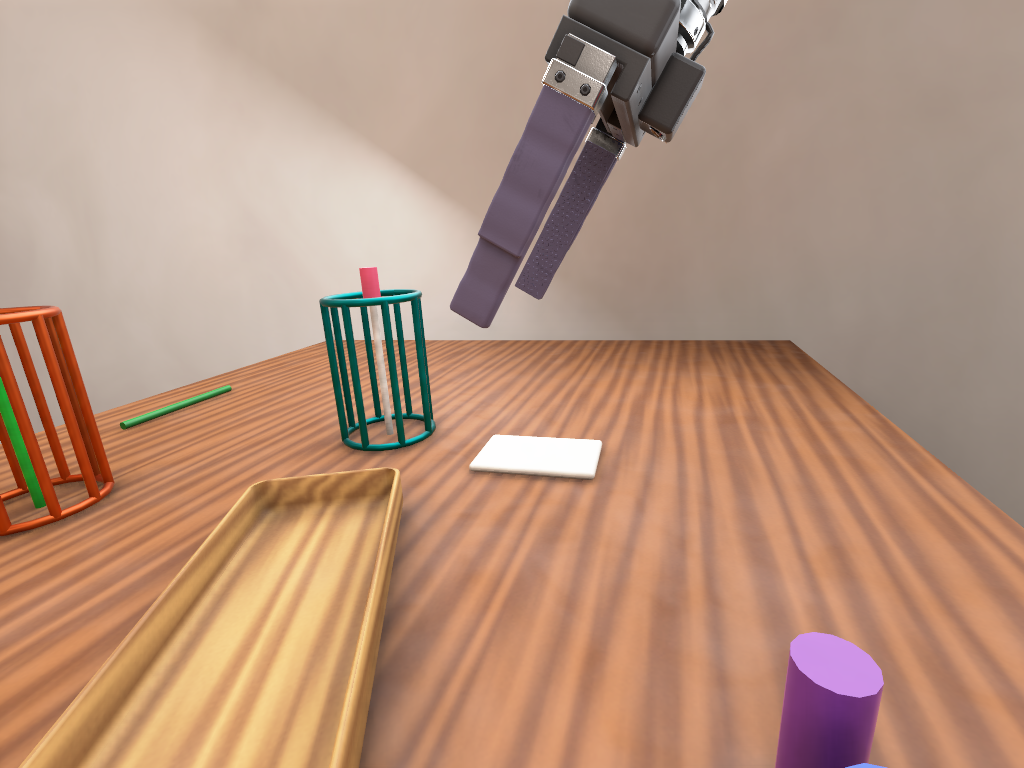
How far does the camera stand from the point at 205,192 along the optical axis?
102.5cm

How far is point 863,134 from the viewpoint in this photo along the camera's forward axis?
695 millimetres

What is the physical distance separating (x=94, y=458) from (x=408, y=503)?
25.3 cm

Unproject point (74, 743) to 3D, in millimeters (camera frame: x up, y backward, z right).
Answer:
(-111, -151, -135)

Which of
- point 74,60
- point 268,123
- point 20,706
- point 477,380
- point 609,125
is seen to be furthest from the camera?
point 74,60

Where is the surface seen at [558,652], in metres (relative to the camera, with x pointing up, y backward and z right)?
(-0.106, -0.193, 0.018)

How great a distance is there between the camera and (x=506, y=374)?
0.61 meters

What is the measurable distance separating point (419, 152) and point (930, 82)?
763mm

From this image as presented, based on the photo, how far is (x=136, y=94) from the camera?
1004mm

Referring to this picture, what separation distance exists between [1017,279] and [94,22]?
168.8cm

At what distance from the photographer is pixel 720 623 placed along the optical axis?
20.3cm

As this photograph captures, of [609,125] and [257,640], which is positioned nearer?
[257,640]

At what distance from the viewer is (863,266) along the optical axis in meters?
0.74

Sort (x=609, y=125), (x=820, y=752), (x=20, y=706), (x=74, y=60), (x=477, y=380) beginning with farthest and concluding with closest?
(x=74, y=60) > (x=477, y=380) > (x=609, y=125) > (x=20, y=706) > (x=820, y=752)

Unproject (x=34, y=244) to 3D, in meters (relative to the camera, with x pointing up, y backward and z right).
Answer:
(0.343, -1.203, -1.175)

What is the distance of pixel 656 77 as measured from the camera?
261mm

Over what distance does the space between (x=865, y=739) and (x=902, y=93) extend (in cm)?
86.2

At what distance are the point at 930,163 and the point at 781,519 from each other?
71.1 centimetres

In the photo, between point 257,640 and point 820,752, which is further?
point 257,640

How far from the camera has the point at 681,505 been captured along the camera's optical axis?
0.29m

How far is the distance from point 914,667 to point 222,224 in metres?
1.23

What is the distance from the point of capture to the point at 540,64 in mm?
784
